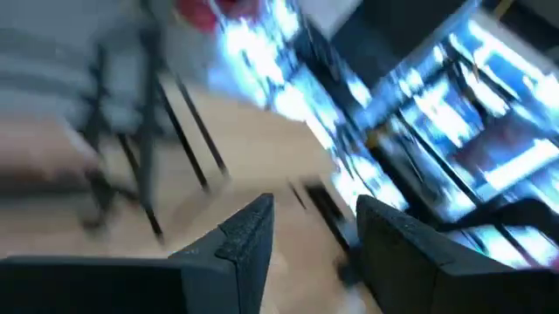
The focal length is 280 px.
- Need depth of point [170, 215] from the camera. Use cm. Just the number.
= 49
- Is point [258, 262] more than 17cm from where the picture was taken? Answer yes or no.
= No.
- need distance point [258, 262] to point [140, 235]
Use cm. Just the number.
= 41
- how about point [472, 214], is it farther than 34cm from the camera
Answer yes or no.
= Yes.
